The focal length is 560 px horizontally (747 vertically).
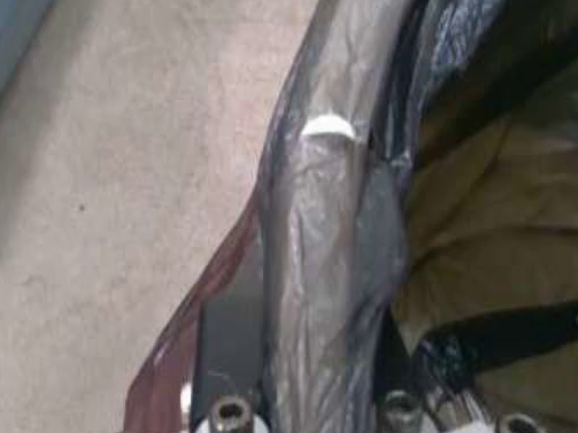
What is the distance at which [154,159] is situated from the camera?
0.623 metres

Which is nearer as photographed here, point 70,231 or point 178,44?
point 70,231

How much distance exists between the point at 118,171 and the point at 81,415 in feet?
0.683

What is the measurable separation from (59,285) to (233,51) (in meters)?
0.309

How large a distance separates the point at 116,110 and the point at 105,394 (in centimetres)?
26.4

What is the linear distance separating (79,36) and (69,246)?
0.247m

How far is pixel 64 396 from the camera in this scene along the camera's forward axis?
1.655 ft

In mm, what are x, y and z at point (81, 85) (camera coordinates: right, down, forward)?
(-252, -118, 672)

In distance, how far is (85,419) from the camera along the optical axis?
1.626 ft

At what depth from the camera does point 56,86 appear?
26.33 inches

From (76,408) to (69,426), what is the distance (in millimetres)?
14

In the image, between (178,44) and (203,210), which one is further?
(178,44)

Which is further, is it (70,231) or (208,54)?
(208,54)

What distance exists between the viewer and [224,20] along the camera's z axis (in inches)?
29.34

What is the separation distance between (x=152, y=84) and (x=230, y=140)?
0.391 ft

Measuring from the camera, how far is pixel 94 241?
57.3 cm

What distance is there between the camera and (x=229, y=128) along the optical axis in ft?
2.131

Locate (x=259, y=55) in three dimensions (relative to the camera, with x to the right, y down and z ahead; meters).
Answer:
(-0.039, -0.148, 0.715)

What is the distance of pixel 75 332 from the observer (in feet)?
1.744

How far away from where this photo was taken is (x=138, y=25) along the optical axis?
2.394ft

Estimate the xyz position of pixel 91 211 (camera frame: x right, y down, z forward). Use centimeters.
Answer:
(-21.1, -0.3, 58.8)
